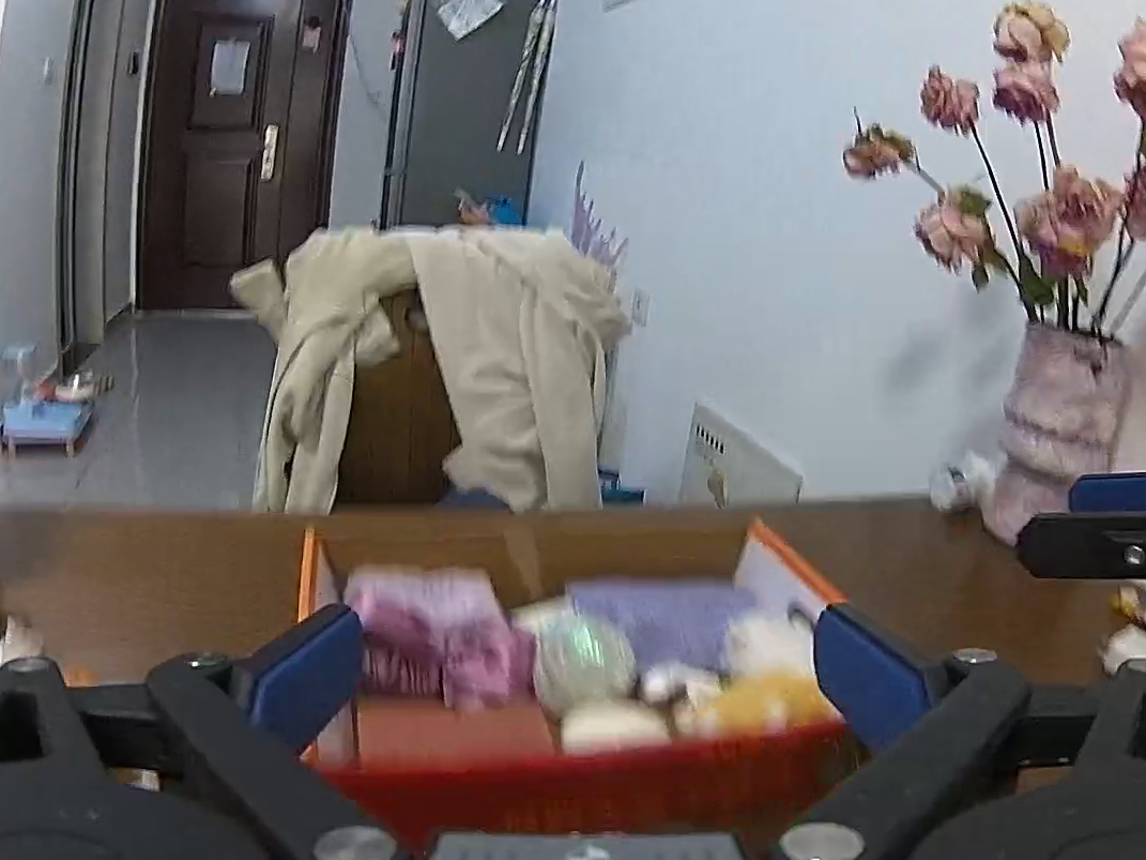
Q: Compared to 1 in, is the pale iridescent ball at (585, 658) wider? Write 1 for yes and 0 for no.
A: 1
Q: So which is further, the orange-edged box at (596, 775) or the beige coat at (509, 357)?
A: The beige coat.
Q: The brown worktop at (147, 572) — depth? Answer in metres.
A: 0.530 m.
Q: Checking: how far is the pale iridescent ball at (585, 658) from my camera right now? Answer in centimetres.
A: 42.9 cm.
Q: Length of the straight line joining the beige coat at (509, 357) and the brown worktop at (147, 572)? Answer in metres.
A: 0.731 m.
